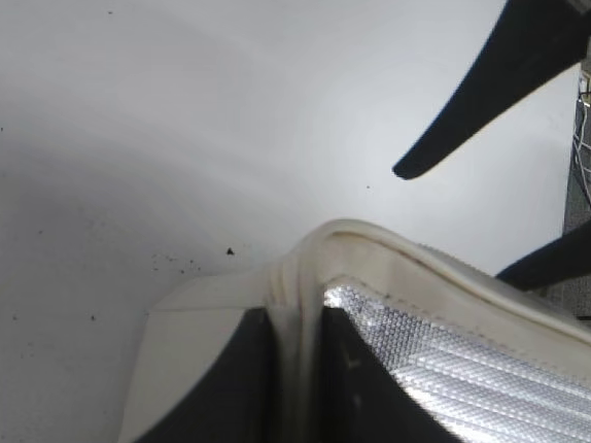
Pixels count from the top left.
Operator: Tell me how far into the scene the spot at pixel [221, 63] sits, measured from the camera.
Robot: 258 mm
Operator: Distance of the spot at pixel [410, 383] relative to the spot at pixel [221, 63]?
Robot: 176 mm
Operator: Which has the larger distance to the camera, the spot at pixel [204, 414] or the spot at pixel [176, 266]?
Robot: the spot at pixel [176, 266]
